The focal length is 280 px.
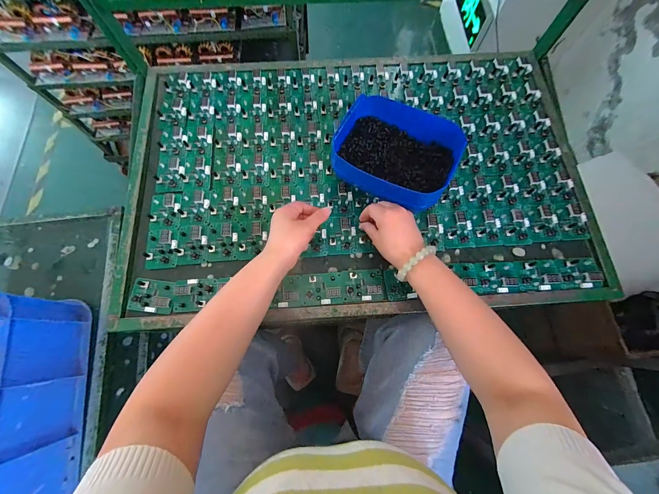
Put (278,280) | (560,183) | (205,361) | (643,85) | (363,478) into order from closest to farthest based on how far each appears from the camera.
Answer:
(363,478) < (205,361) < (278,280) < (560,183) < (643,85)

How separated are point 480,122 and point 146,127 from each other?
62.4cm

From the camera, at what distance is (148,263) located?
436 mm

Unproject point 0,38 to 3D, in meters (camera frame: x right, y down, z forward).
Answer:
(-0.749, -0.474, 0.630)

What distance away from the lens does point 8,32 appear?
0.62 meters

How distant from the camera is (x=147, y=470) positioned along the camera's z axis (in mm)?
207

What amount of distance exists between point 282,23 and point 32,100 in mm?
1050

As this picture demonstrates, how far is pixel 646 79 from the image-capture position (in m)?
0.80

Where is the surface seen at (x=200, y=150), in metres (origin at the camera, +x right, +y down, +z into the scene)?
(-0.232, -0.174, 0.499)

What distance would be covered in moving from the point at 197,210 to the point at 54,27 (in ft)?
2.05

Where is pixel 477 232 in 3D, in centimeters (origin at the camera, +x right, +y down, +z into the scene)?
(24.6, -2.5, 46.3)

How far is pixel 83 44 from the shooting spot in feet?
2.23

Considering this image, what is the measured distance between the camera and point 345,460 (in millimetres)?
250

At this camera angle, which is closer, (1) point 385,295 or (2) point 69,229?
(1) point 385,295

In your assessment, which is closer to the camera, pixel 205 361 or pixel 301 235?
pixel 205 361

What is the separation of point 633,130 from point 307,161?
1030 mm

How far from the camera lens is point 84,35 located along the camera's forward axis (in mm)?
667

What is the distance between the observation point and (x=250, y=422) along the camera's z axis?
0.43 meters

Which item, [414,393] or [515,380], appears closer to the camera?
[515,380]

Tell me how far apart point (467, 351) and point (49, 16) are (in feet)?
3.50

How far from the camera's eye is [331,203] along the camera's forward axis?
47.9 centimetres

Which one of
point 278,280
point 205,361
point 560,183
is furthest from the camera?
point 560,183

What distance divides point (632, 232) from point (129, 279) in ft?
3.86
